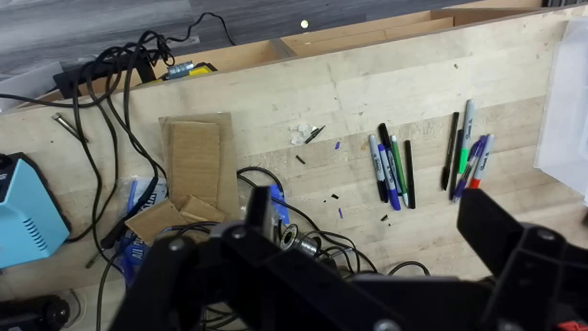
Q: Given 0.3 meters, is pixel (95,167) nearer the camera than that?
A: No
Q: Estimate, in the real 3D scene, the distance from pixel (95,167) to pixel (321,84).
A: Roughly 0.375 meters in a straight line.
Q: What's the depth to pixel (14,295)?
A: The depth is 0.627 meters.
Q: How far would I have to move to get from pixel (464,139) to pixel (206,229) in a straight line?
A: About 0.467 meters.
Q: Along the viewing direction, how far away is pixel (180,220)?
A: Depth: 0.559 meters.
Q: How far is pixel (321,84) from where the picture was taken?
A: It's about 0.549 meters away.
Q: Pixel (464,139) or pixel (482,267): which one is nearer the camera?
A: The closer one is pixel (464,139).
Q: Measure pixel (14,295) to pixel (482,267), straight line.
A: 0.902 meters
